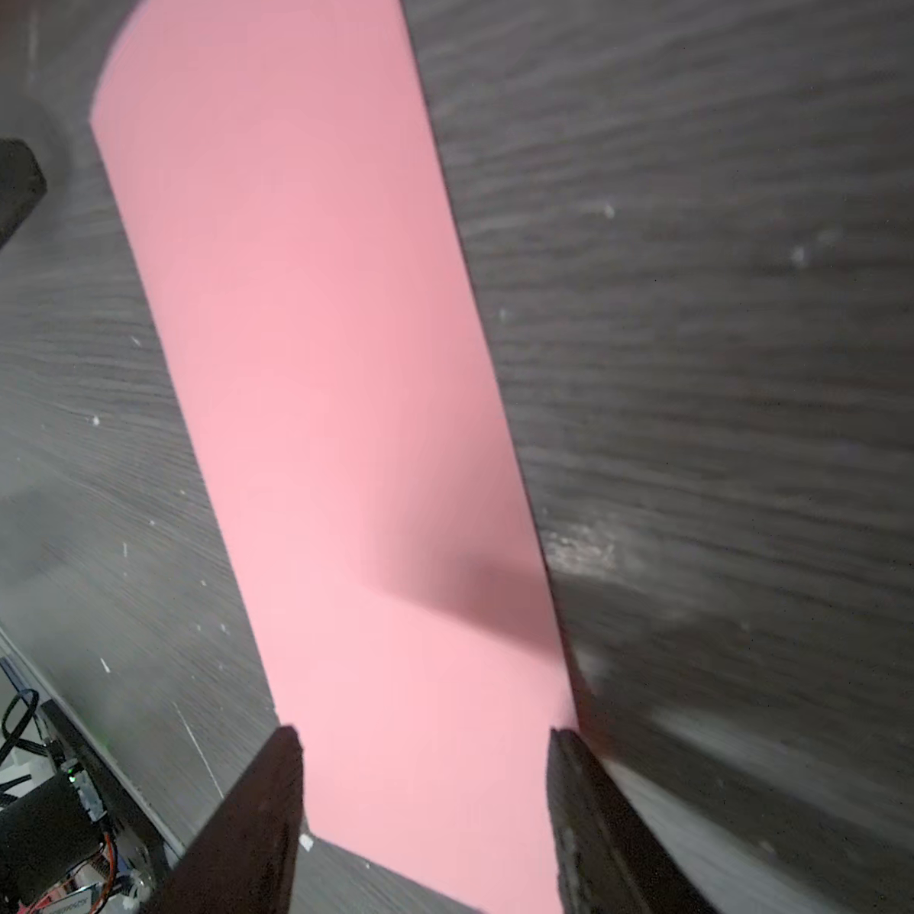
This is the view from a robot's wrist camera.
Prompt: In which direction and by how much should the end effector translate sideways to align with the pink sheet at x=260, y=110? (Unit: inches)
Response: Left: 1.2 inches.

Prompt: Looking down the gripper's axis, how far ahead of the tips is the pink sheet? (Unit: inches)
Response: About 2.4 inches.

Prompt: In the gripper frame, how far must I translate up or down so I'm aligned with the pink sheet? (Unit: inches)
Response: Up: 3.9 inches.

